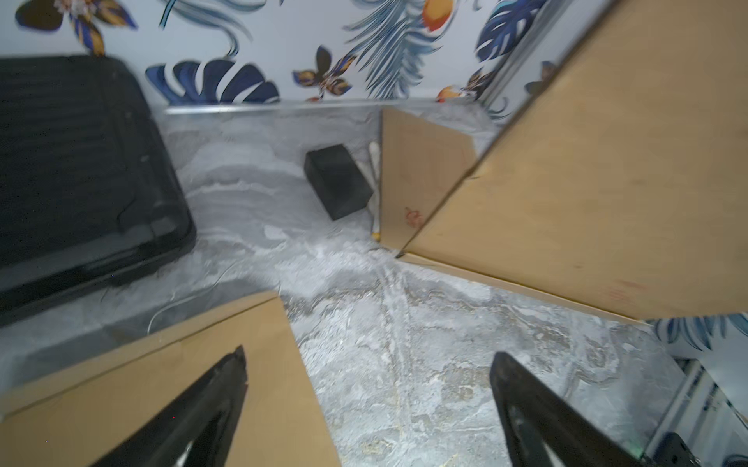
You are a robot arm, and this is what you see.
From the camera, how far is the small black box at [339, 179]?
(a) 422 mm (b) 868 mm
(a)
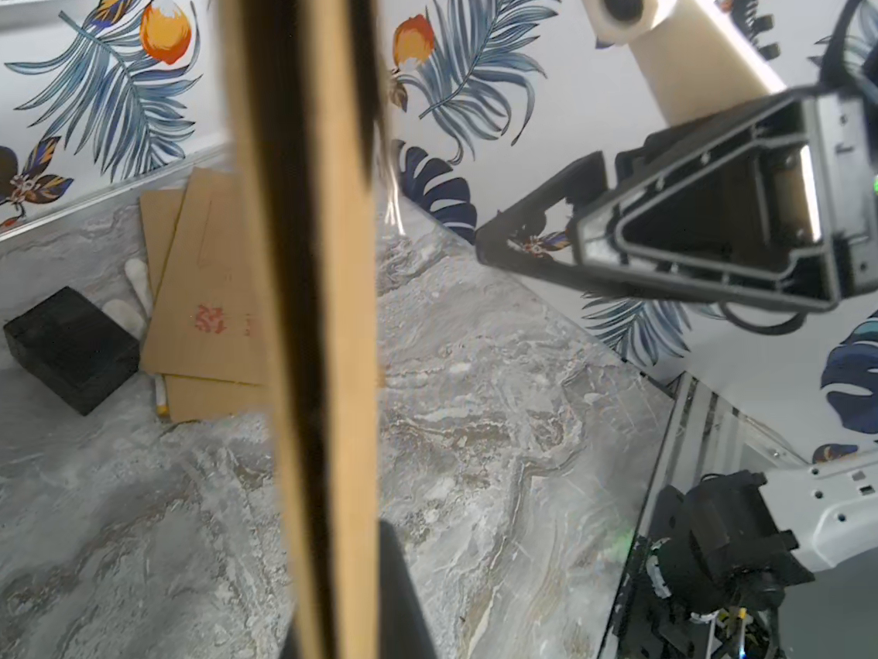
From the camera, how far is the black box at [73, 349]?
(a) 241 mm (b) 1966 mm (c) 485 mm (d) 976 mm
(c)
